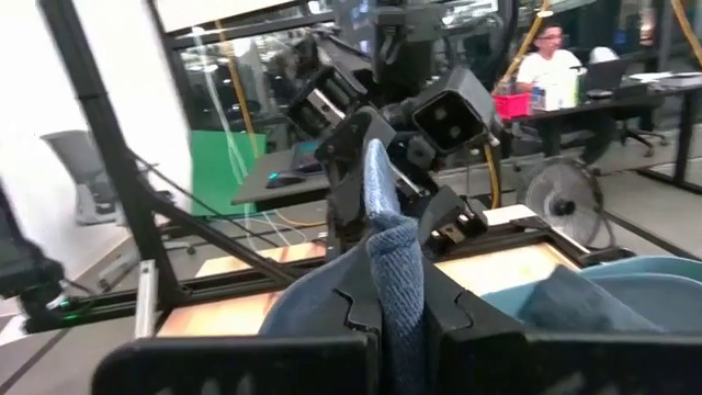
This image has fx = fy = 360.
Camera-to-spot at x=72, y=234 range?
The distance between the lens and the spot at x=72, y=234 is 2.63 m.
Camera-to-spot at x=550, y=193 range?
The distance between the lens and the spot at x=550, y=193 is 2.02 m.
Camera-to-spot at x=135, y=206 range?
The distance between the lens and the spot at x=135, y=206 is 0.62 m.
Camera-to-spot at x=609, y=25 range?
The distance between the lens and the spot at x=609, y=25 is 3.50 m.
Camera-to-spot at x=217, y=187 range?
The distance between the lens and the spot at x=217, y=187 is 3.41 m.
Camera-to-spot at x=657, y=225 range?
The distance between the lens and the spot at x=657, y=225 is 2.25 m.
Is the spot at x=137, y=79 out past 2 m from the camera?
yes
